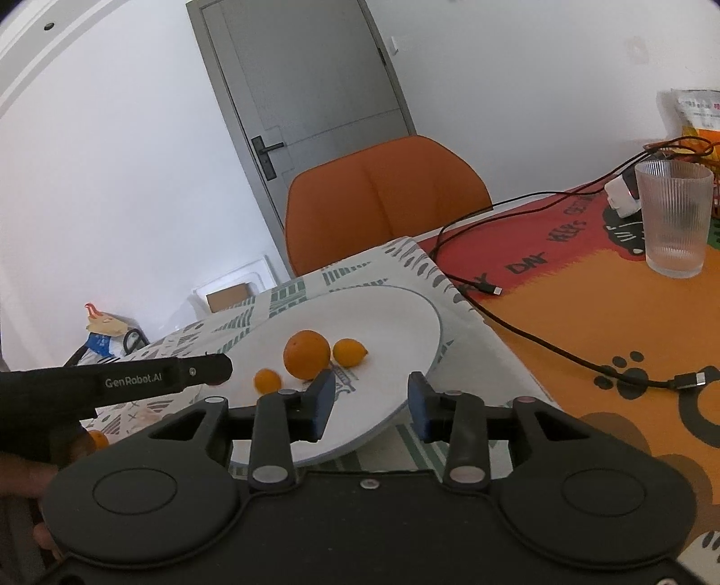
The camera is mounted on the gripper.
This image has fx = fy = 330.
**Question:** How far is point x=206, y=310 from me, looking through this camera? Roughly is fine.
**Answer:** Its depth is about 5 ft.

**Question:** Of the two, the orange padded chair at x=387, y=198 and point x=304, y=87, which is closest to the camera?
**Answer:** The orange padded chair at x=387, y=198 is in front.

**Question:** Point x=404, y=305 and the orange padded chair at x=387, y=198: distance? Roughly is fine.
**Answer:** I'd say 2 ft.

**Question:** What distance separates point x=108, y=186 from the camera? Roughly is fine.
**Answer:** About 4 ft.

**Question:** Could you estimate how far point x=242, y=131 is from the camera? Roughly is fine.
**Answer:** Maybe 5 ft.

